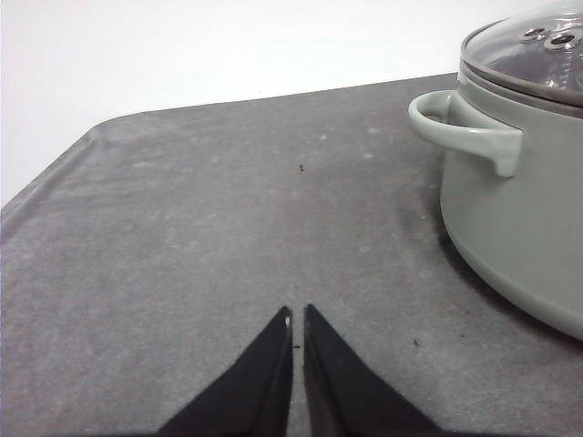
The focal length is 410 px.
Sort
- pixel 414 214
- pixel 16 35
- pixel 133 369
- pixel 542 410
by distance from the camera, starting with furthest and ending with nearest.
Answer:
pixel 16 35, pixel 414 214, pixel 133 369, pixel 542 410

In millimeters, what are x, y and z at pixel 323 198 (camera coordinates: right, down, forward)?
(20, -19, 411)

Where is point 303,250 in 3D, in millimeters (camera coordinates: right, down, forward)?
(0, 28, 345)

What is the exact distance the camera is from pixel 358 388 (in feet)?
0.27

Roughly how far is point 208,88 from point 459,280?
0.58m

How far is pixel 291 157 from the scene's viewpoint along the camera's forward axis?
0.51 metres

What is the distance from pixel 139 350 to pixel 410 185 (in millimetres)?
283

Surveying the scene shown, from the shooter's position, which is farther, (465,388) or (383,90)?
(383,90)

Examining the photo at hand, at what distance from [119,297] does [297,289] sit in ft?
0.46

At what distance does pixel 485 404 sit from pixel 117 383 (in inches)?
8.34

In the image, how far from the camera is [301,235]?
364 millimetres

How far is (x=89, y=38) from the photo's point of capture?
2.218ft

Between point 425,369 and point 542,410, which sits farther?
point 425,369

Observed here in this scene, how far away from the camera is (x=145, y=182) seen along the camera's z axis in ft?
1.62

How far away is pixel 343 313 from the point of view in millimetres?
281

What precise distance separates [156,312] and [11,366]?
0.317 feet

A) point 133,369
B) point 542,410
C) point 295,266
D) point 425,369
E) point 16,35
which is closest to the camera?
point 542,410

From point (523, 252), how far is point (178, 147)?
1.578 ft

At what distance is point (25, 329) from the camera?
306 millimetres

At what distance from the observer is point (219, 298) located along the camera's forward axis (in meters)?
0.31

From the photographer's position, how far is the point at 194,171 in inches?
19.80

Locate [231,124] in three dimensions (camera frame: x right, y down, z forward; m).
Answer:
(-0.111, -0.145, 0.641)
